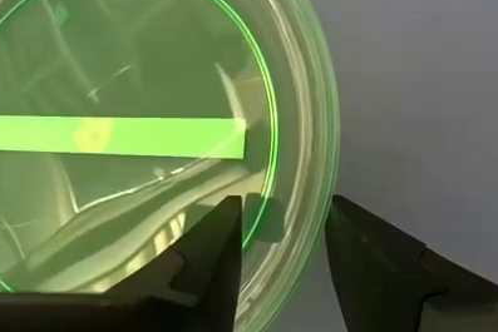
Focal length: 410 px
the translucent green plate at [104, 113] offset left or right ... 5.6 cm left
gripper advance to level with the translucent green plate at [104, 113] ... 3.1 cm
